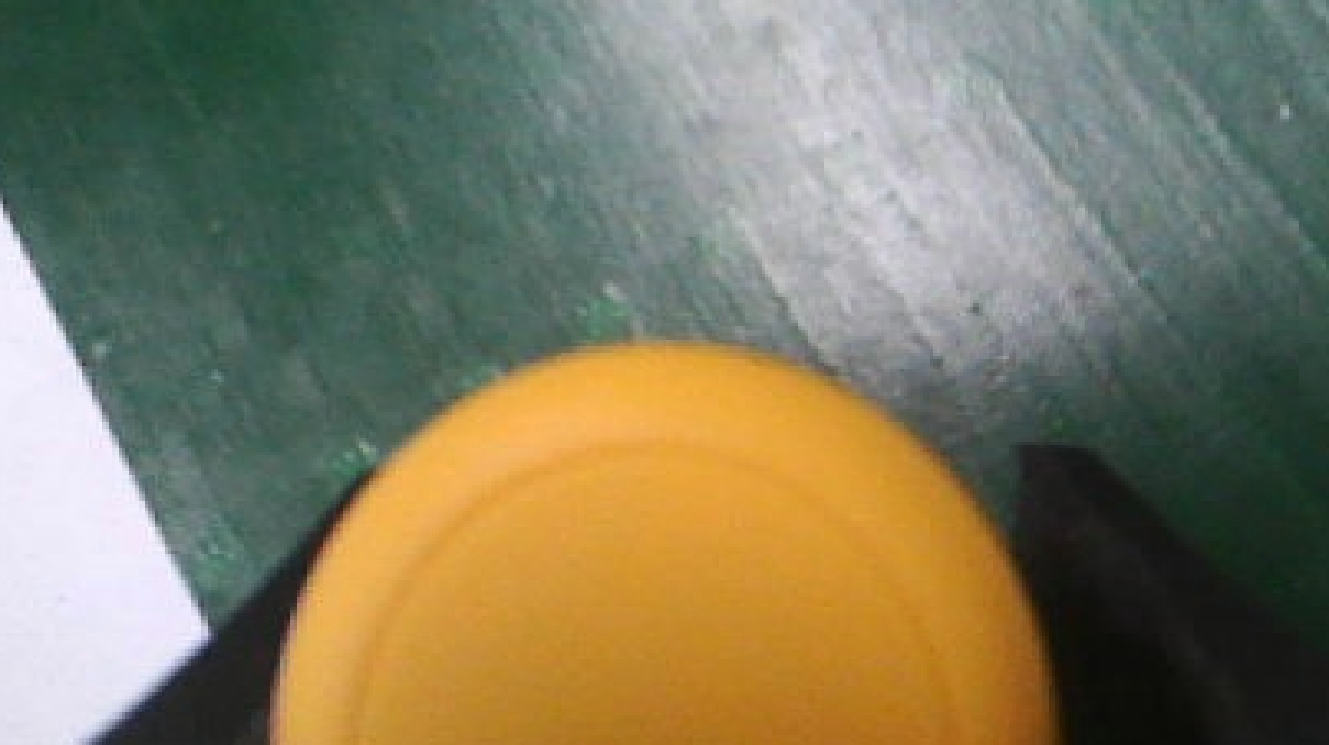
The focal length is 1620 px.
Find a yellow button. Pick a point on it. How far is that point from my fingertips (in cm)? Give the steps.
Where the fingertips would meet: at (750, 592), depth ≈ 11.7 cm
Yellow button: at (664, 677), depth ≈ 8.0 cm
Forward = object depth − fingertip depth = 8.0 − 11.7 = -3.7 cm
Right of the fingertips ≈ -0.5 cm
Down from the fingertips ≈ -0.6 cm
Distance = √(forward² + right² + down²) = √((-3.7)² + (-0.5)² + (-0.6)²) = 3.8 cm
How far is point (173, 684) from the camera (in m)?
0.087
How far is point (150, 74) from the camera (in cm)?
17.5
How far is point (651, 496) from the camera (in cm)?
8.3
